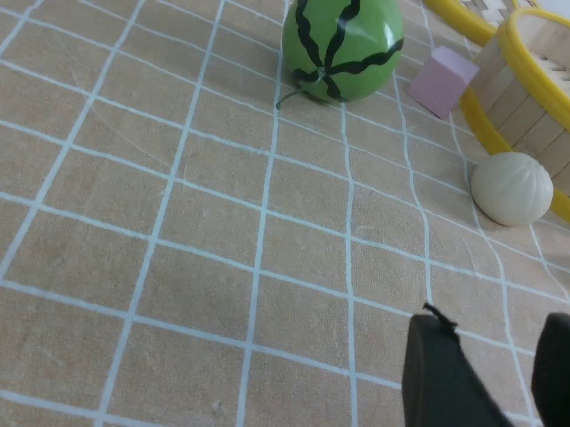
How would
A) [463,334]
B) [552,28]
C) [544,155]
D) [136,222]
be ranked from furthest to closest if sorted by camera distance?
[552,28]
[544,155]
[463,334]
[136,222]

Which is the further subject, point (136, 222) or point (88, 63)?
point (88, 63)

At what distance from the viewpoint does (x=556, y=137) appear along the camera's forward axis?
1.220 ft

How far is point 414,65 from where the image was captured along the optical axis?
0.45 m

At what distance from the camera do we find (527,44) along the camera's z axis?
0.50 meters

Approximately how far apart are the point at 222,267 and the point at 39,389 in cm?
8.6

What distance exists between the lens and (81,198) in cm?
22.5

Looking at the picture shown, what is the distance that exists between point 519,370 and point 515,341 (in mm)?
17

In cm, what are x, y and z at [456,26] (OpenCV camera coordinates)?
(17.2, -18.8, 54.2)

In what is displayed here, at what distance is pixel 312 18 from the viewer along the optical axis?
0.32m

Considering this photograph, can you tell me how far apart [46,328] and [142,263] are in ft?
0.15

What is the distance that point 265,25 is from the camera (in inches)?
15.45

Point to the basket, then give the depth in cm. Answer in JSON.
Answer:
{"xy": [537, 127], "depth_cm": 37.9}

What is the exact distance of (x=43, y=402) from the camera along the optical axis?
170 mm

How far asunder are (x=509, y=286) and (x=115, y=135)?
0.23 meters

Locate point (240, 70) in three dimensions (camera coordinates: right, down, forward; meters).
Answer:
(-0.028, -0.090, 0.339)

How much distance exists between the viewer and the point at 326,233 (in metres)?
0.27

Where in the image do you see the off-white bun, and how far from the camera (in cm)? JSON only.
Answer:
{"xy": [512, 188], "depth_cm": 33.8}

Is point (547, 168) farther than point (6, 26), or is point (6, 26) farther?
point (547, 168)
